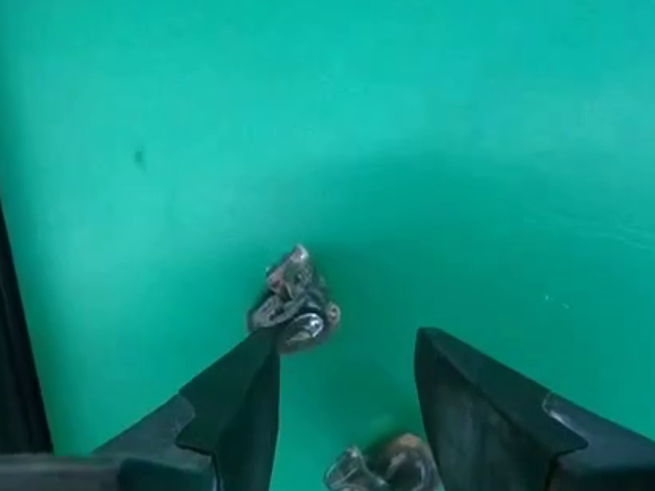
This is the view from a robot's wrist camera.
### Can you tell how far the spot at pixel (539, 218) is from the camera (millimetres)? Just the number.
110

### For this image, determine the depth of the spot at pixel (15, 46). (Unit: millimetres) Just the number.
118

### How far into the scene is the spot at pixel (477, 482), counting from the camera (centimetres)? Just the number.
7.7

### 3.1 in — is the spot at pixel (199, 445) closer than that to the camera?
Yes

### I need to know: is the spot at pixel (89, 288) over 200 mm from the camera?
No

